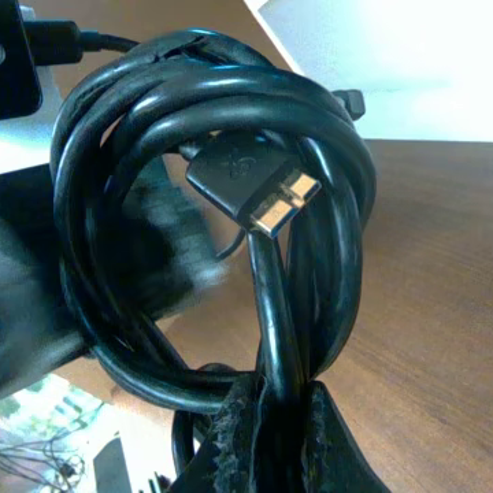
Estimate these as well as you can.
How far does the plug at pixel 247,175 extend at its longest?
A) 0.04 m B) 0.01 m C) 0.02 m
C
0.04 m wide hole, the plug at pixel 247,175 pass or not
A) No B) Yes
B
